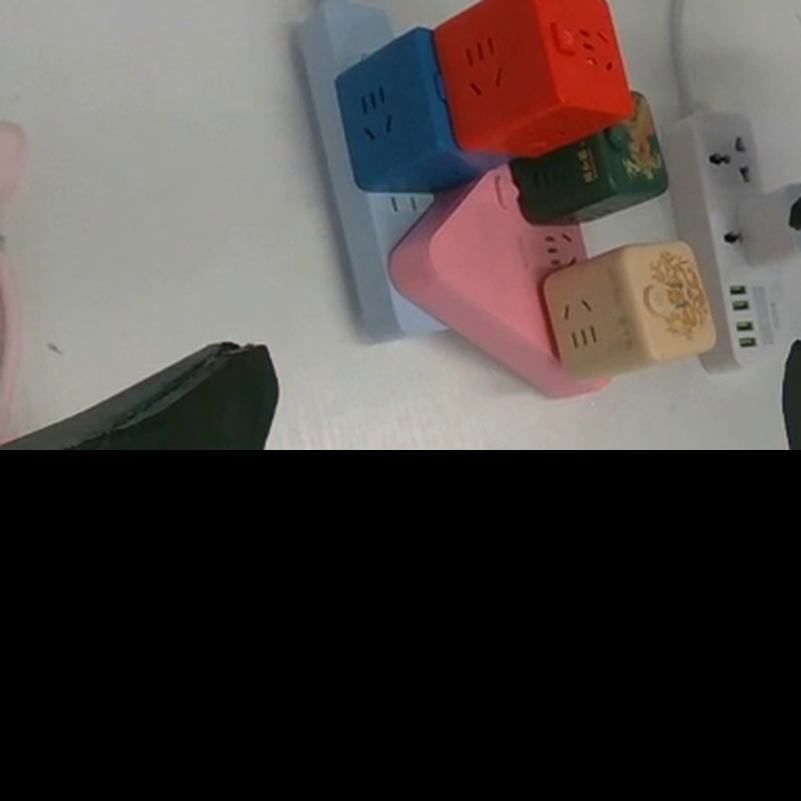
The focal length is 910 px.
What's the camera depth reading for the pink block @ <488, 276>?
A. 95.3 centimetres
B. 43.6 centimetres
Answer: B. 43.6 centimetres
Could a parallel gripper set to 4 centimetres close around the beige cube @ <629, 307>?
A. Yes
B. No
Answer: B. No
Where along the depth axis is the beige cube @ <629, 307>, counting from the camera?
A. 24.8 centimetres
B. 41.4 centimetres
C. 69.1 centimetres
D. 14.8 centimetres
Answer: B. 41.4 centimetres
